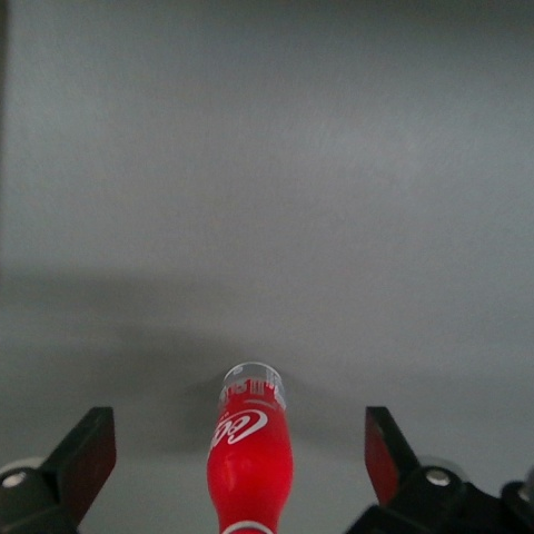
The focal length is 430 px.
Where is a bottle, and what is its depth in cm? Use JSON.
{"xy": [249, 456], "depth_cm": 22.2}
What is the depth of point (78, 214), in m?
0.320
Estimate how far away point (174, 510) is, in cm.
35.5
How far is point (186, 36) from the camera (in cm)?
30.4
